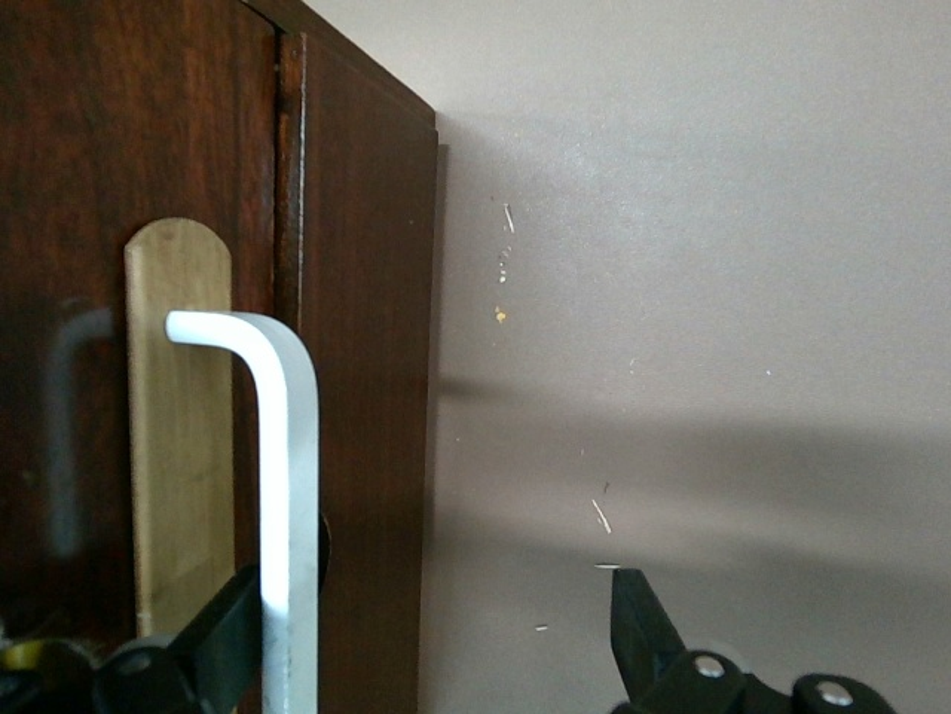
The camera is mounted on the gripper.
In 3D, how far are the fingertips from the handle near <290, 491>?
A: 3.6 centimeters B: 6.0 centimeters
B
